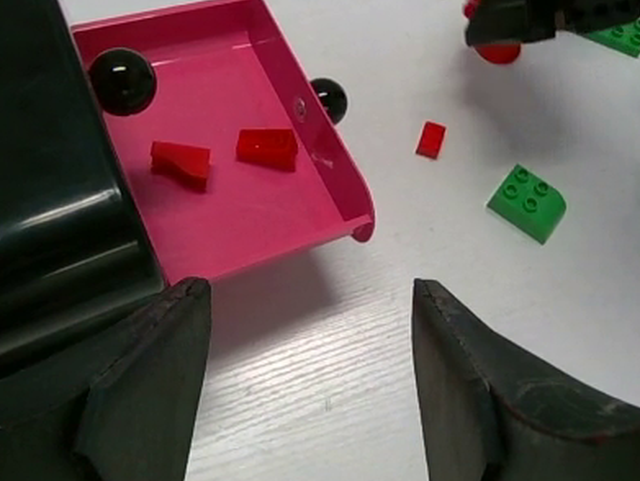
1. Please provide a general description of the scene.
A pink, open-topped compartment resembling a drawer extends from a glossy black object over a pale surface, with red pieces inside it. Red and green toy-like pieces also lie on the surface to the right. Dark gripper jaws are visible along the lower edge of the view.
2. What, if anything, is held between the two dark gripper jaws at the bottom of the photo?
Nothing is held between the jaws, which are open.
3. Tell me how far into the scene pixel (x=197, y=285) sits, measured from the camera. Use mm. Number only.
140
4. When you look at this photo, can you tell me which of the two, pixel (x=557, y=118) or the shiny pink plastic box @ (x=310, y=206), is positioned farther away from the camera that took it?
pixel (x=557, y=118)
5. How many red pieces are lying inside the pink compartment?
Two red pieces.
